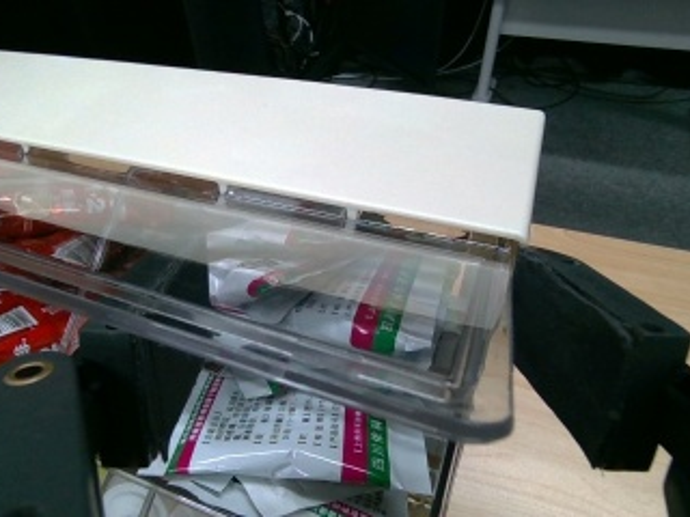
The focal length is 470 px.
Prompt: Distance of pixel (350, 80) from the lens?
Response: 196.4 centimetres

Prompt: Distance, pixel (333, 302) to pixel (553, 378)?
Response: 8.0 centimetres

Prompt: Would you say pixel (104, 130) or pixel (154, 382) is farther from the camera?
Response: pixel (104, 130)

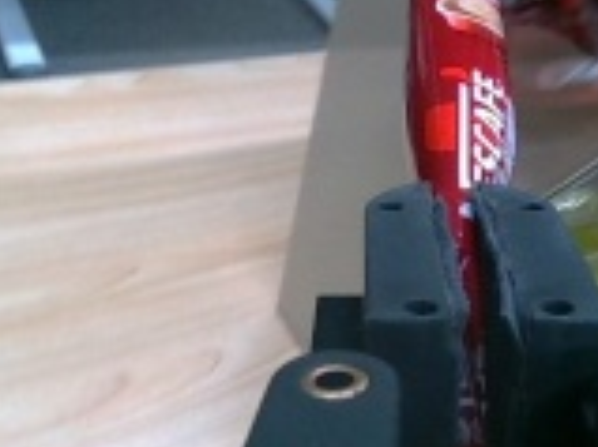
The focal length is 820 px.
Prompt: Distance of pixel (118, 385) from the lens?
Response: 35.7 centimetres

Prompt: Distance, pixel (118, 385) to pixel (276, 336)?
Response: 7.6 centimetres

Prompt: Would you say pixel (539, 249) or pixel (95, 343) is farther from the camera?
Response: pixel (95, 343)

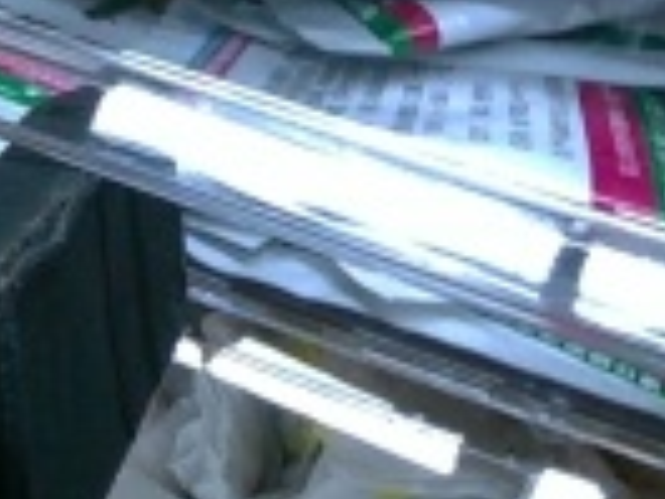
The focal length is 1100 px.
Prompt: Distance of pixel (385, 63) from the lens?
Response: 13.6 centimetres

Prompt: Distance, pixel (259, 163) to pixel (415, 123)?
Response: 2.1 centimetres

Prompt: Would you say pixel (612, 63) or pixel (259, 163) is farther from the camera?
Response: pixel (612, 63)

